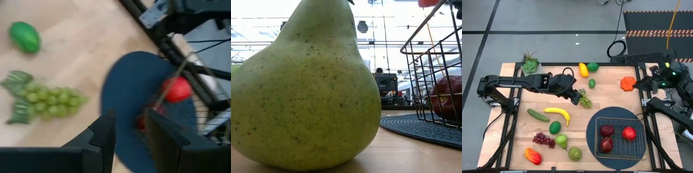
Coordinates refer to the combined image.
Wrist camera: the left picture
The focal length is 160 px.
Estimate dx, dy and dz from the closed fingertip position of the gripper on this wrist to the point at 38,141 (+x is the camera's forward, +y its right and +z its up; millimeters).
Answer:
(184, -156, -86)

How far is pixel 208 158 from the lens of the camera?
0.136ft

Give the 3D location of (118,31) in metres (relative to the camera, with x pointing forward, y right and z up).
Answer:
(0.476, 0.008, 0.168)

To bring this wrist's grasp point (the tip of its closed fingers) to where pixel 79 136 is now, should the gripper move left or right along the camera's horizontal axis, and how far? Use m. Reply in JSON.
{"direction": "left", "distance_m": 0.025}

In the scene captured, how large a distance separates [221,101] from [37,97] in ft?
2.003

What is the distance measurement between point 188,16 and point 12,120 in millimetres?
502

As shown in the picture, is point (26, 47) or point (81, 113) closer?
point (26, 47)

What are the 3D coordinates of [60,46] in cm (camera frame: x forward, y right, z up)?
(37.1, -13.0, 9.7)

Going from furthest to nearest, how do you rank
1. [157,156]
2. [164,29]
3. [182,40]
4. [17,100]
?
1. [182,40]
2. [164,29]
3. [17,100]
4. [157,156]

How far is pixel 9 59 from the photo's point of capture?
1.007ft

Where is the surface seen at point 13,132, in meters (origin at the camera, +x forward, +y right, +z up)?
(0.278, -0.185, -0.082)

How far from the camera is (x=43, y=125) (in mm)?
306

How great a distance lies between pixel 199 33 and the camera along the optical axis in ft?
8.177

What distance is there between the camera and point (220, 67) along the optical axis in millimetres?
2532

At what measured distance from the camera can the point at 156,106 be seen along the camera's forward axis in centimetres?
38.6

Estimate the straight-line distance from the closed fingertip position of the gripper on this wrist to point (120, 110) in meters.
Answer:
0.296

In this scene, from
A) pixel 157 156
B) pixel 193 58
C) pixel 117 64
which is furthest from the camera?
pixel 193 58

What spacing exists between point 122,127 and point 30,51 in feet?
0.882

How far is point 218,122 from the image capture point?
1.780 ft

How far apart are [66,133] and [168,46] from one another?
0.440 m

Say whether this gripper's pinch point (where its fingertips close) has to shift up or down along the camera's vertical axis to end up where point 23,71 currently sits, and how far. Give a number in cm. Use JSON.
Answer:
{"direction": "up", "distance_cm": 4.8}

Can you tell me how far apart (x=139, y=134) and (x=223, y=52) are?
10.026 feet

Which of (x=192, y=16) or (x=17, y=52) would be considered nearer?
(x=17, y=52)

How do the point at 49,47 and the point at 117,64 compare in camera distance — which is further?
the point at 117,64

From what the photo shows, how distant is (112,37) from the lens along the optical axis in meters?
0.459

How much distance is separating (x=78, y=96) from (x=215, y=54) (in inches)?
114.06

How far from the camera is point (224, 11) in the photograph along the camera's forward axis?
1.442 ft
